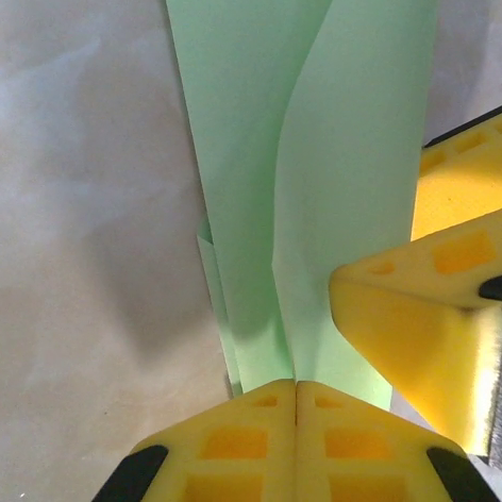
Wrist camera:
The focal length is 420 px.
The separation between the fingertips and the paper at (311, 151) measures 2.3 inches.
